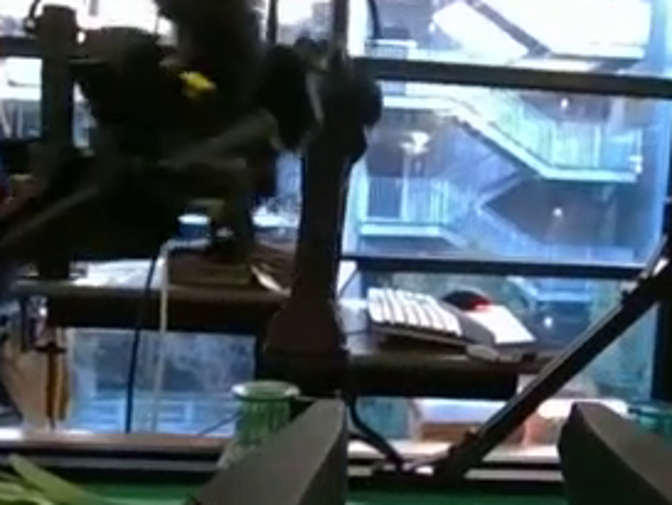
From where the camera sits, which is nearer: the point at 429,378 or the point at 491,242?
the point at 429,378

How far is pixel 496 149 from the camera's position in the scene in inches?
134.67

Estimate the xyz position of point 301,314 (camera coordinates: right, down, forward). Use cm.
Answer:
(-3.1, 5.8, 75.0)

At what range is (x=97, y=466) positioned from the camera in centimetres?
79.2

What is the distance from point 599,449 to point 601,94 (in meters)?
3.54

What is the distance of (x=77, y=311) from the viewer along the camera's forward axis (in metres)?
1.18

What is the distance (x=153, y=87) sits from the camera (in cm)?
43.0

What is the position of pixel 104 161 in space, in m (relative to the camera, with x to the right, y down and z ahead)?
(-0.120, -0.047, 0.429)

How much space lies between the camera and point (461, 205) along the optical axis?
344.7 cm

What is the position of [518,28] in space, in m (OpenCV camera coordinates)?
(0.780, -0.949, 3.397)

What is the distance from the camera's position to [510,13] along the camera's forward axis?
133.66 inches

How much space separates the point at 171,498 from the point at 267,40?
45.4 cm

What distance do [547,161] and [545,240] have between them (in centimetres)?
33.9

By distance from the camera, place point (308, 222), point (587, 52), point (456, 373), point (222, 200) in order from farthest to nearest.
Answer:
point (587, 52)
point (456, 373)
point (308, 222)
point (222, 200)

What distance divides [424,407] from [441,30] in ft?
8.41

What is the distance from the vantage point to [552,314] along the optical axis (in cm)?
341.9

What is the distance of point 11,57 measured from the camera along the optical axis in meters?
2.94

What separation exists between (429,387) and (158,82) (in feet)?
2.62

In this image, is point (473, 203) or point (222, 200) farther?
point (473, 203)

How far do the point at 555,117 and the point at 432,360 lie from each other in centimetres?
249.9

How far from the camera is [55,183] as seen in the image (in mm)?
432

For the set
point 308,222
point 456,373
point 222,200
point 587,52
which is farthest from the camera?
point 587,52

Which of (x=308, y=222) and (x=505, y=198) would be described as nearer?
(x=308, y=222)
